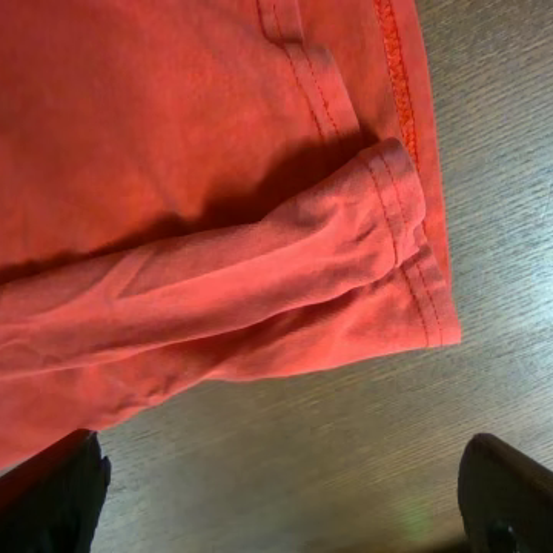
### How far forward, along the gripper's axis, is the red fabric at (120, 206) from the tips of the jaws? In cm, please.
13.5

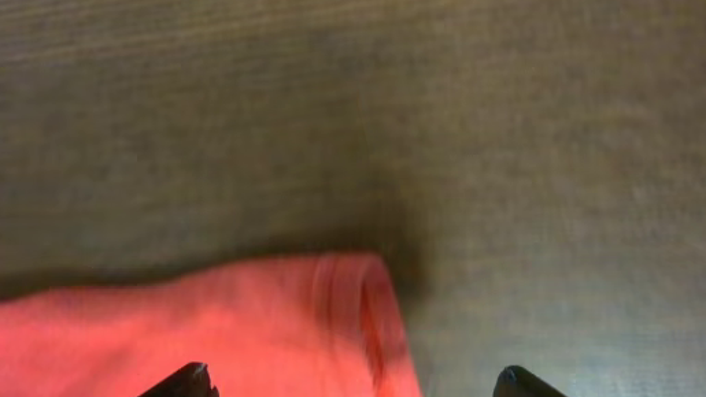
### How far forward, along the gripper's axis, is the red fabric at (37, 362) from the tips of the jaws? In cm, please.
3.8

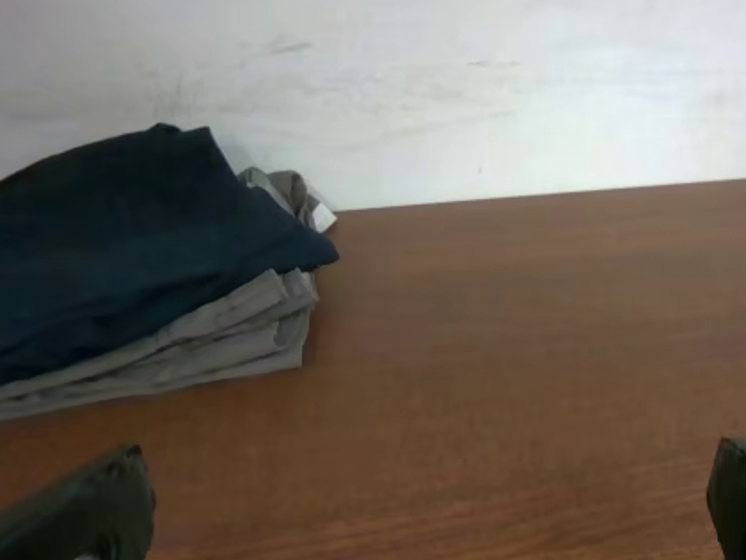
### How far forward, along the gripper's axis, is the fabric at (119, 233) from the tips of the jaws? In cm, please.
34.0

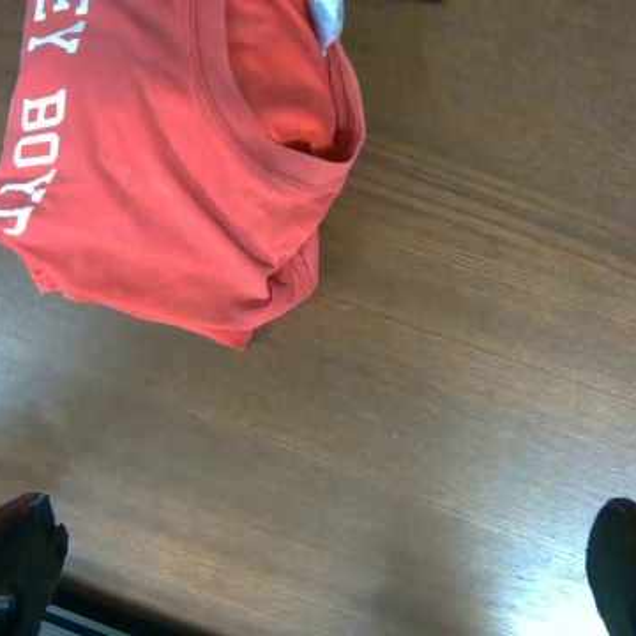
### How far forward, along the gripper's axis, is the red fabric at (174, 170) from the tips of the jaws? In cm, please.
25.3

